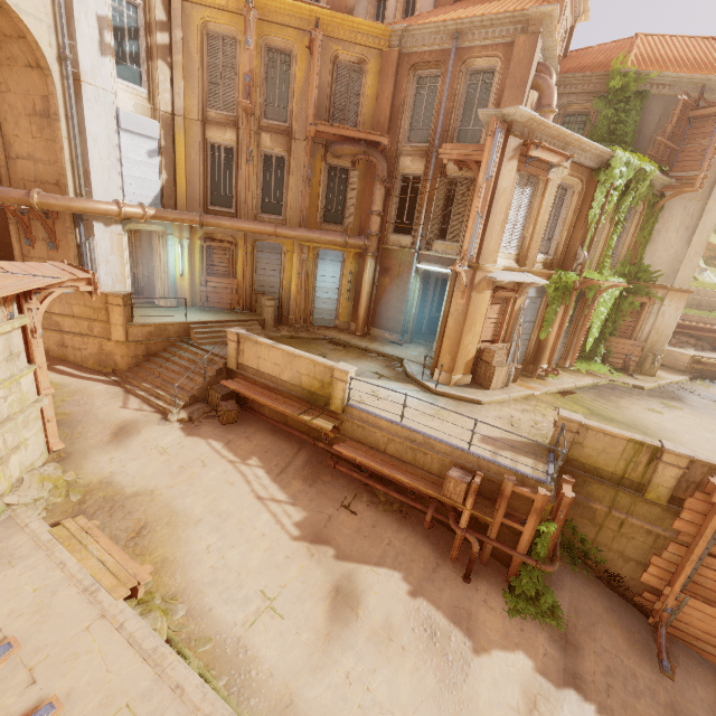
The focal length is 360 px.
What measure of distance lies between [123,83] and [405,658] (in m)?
19.9

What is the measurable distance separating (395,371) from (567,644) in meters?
9.43

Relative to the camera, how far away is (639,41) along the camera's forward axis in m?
16.2

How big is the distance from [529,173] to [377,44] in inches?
344

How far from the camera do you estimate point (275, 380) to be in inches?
498

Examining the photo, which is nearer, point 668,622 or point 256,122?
point 668,622

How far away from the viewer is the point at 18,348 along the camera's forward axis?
862 centimetres

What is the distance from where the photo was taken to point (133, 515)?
29.4 feet

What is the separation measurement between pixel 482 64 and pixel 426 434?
14323mm

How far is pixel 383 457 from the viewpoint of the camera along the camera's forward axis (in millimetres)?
10695

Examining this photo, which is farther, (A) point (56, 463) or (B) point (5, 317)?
(A) point (56, 463)

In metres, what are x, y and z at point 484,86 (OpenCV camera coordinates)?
(5.04, -10.76, 14.20)

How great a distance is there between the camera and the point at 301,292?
1772cm

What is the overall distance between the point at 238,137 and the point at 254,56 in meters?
3.00

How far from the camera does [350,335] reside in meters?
18.2

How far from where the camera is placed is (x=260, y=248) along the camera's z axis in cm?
1722

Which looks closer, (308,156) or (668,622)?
(668,622)

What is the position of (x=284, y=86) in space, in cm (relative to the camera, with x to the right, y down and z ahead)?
(-316, -1168, 1541)

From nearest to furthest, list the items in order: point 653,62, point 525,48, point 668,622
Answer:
point 668,622 < point 525,48 < point 653,62

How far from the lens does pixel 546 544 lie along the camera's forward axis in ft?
28.5

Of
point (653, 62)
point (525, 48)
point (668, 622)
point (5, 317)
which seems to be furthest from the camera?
point (653, 62)

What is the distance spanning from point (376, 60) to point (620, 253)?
14271 millimetres

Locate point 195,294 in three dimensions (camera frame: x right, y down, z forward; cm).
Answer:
(-786, -305, 1730)
